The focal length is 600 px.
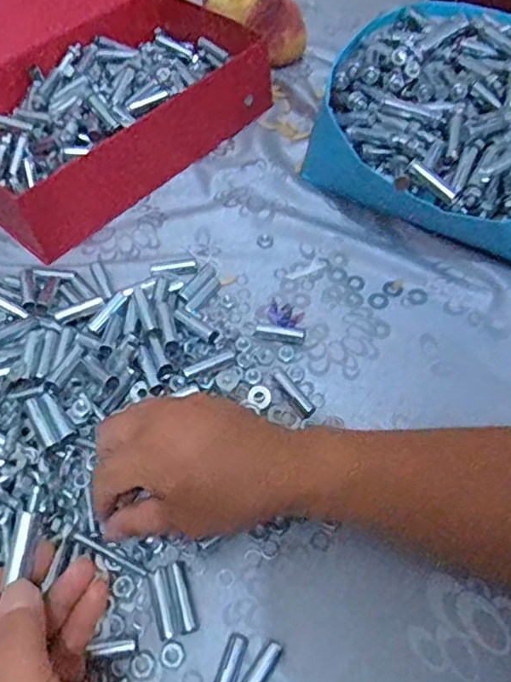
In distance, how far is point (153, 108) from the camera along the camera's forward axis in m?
0.561

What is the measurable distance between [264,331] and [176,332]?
68 millimetres

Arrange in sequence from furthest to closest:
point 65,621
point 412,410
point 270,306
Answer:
point 270,306
point 412,410
point 65,621

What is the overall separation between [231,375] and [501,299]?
22.5 cm

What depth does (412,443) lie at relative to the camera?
343 mm

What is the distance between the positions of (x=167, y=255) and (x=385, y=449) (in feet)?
0.893

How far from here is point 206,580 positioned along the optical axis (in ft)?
1.226

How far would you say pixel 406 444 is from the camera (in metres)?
0.344

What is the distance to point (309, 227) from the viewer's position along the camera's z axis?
536 mm

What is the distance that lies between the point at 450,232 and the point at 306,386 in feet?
0.624

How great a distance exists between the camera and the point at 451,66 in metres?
0.512

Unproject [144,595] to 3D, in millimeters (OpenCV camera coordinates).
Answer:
(-67, 154, 369)

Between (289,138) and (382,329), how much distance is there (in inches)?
9.96

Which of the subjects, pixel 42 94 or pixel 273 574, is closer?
pixel 273 574

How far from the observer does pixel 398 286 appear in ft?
1.624

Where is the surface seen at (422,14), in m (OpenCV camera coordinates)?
(0.163, -0.317, 0.567)

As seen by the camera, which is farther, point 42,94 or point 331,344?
point 42,94

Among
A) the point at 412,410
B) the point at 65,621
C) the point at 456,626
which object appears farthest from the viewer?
the point at 412,410

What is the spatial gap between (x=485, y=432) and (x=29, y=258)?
0.404 m

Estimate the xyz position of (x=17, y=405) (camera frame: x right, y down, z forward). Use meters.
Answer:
(-0.163, 0.044, 0.420)

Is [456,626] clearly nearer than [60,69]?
Yes

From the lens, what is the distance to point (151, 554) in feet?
1.252

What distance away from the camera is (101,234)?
0.549m
